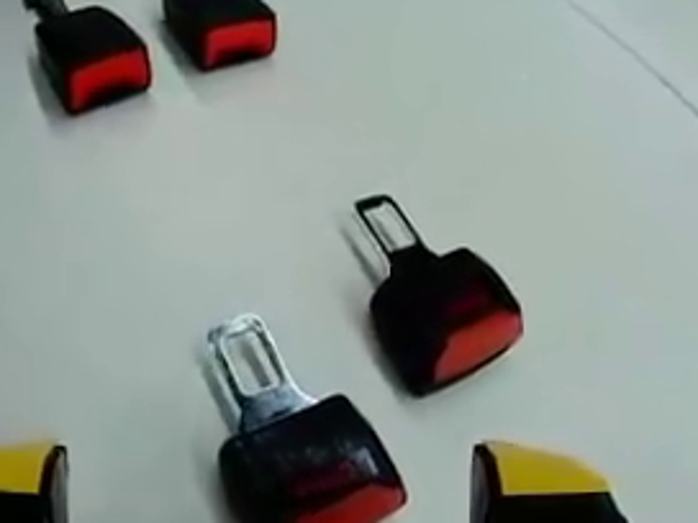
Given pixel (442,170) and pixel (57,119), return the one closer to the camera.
Pixel (57,119), by the look of it.
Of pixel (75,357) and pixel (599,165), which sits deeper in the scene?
Probably pixel (599,165).
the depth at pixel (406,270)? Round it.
Its depth is about 22 centimetres.
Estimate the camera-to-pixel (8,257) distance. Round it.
It's roughly 20 centimetres from the lens.
